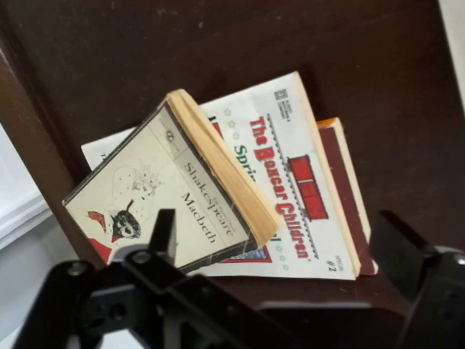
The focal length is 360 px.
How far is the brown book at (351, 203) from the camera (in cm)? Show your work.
Actual span ≈ 10.2 cm
Opposite edges: (328, 119), (372, 275)
Span in the image = sqrt((372 - 328)^2 + (275 - 119)^2) = 162 px
Depth = focal length * actual span / span in the image = 360 * 10.2 / 162 = 22.7 cm
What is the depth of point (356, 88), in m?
0.20
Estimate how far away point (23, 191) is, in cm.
138.7
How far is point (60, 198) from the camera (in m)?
0.35
